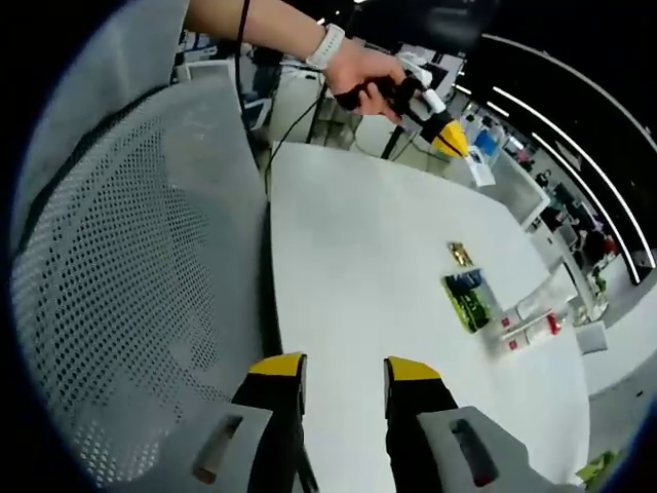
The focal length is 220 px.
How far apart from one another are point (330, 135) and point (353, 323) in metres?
2.404

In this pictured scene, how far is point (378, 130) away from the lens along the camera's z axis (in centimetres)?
176.8

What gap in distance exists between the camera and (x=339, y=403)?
194mm

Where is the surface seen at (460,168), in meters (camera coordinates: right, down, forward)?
(1.611, -1.205, 2.474)

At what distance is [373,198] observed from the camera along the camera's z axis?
43.8 centimetres

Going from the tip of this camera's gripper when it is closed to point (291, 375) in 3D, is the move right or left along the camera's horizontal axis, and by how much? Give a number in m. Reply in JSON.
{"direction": "left", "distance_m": 0.034}

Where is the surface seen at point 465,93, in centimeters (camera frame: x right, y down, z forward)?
(306.5, -406.4, 359.1)

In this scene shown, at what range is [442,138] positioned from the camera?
22.1 cm

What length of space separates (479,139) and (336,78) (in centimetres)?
302.7

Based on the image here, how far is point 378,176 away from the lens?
512mm

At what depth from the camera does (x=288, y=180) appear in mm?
390

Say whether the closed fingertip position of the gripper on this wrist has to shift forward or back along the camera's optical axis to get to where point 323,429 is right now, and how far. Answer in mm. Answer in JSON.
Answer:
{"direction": "forward", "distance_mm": 43}

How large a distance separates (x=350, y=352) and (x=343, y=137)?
2.223 metres

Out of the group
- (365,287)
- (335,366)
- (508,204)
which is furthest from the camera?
(508,204)

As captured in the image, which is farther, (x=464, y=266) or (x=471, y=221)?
(x=471, y=221)

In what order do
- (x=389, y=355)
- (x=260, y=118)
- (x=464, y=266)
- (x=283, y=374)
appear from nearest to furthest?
(x=283, y=374) → (x=389, y=355) → (x=464, y=266) → (x=260, y=118)

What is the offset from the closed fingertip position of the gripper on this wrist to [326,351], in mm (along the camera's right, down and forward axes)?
(-28, 50, 100)

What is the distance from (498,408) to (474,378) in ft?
0.304

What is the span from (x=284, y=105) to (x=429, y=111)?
1.672m

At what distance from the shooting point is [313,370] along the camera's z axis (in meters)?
0.210

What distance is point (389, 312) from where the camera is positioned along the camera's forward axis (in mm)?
284

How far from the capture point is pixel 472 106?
368.8cm

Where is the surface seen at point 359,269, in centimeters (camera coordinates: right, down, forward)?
(2.5, 1.8, 31.3)

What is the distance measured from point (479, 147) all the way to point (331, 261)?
299.9cm

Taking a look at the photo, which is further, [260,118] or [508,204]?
[260,118]

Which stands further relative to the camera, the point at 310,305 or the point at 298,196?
the point at 298,196

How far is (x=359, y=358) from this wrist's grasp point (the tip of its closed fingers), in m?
0.123
